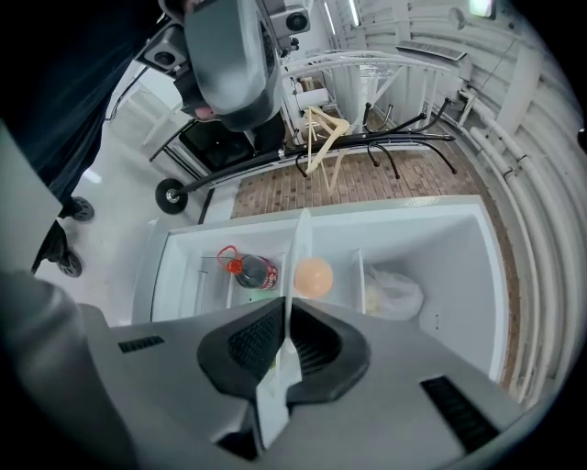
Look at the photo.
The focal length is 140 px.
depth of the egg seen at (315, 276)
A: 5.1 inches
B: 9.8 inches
A

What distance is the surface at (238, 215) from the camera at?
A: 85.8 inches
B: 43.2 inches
B

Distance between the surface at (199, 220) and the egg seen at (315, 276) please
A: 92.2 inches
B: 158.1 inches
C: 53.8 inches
C

